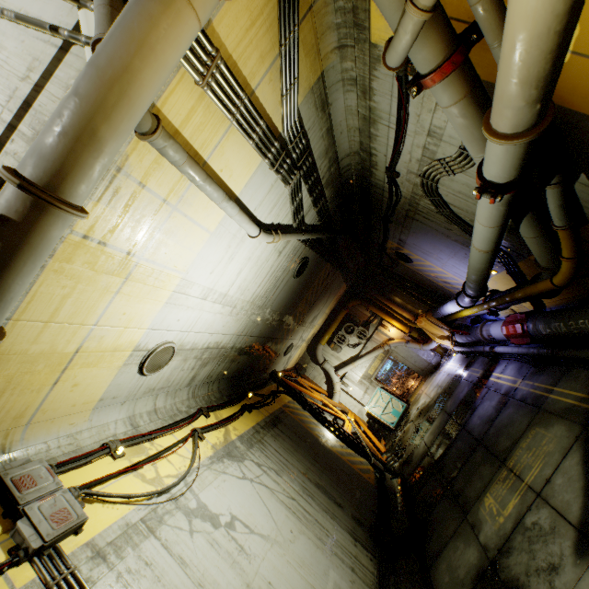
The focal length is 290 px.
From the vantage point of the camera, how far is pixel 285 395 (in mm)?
13727

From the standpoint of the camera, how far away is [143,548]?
4.16m

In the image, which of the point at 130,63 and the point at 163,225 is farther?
the point at 163,225

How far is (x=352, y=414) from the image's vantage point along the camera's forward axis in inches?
720

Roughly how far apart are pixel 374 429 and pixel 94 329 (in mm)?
17777

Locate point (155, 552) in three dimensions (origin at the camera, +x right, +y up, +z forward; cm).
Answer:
(-198, -369, 421)

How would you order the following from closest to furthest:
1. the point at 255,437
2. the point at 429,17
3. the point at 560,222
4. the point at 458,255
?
the point at 429,17 → the point at 560,222 → the point at 255,437 → the point at 458,255

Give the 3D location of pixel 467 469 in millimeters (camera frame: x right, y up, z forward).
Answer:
(4621, -4695, 7887)

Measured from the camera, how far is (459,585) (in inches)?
223

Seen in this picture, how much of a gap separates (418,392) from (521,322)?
35.1 feet

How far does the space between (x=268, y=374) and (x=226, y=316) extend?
25.4ft

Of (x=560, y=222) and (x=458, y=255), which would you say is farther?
(x=458, y=255)

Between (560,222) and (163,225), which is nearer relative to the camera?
(163,225)

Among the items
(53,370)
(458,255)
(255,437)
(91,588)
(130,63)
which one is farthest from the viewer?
(458,255)

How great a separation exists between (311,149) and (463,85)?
3263 mm

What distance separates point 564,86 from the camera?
142 inches

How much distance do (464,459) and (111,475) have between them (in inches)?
343

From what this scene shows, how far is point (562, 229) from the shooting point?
15.3 feet

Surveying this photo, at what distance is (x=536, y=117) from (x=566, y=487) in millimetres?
5747

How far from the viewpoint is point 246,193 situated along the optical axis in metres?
5.42

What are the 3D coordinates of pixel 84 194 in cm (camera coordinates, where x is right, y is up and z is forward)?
(-188, 89, 264)

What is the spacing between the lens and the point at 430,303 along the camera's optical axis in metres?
17.2

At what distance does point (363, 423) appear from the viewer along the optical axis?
17797 mm
